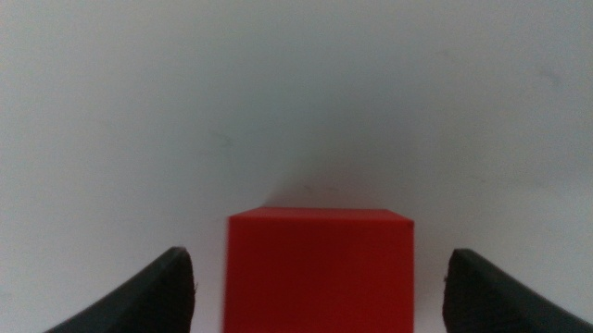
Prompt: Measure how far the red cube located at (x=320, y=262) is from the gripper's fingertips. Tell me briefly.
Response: It's 0.7 cm.

